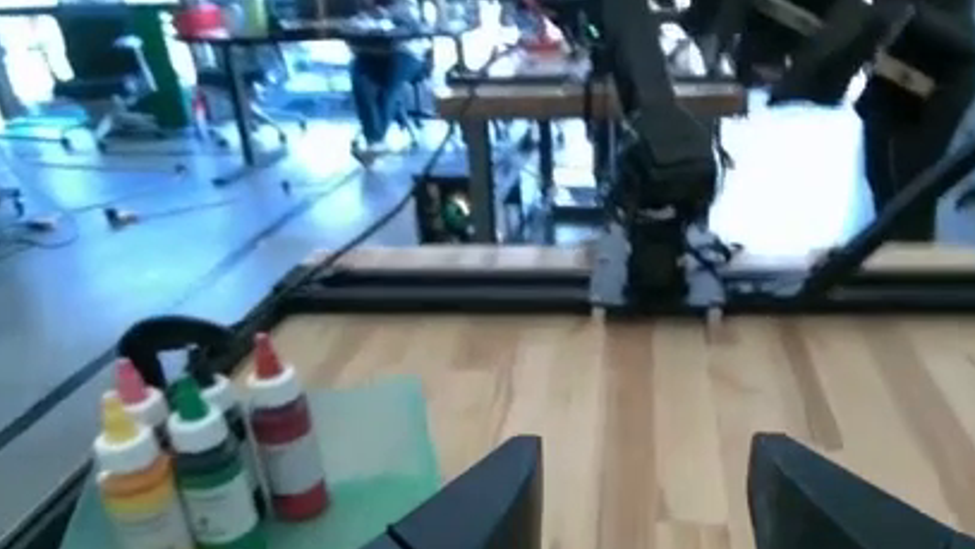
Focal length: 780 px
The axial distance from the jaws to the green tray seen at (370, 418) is 35 centimeters.
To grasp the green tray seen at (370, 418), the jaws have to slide left.
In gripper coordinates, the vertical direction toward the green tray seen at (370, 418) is down.
